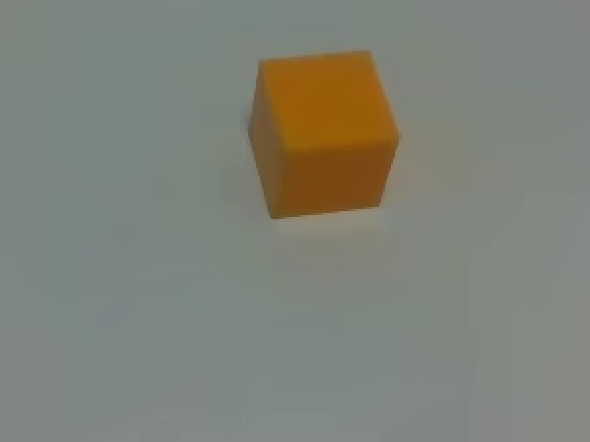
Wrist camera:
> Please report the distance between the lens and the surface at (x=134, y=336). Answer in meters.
The depth is 0.385 m.
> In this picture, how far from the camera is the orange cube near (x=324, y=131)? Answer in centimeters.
39.7 cm or so.
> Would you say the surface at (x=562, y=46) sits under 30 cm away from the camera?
No.
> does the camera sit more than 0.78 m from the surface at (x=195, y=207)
No.
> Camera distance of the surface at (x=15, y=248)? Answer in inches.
Maybe 15.7 in.
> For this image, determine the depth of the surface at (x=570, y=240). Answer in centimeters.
Approximately 42.5 cm.
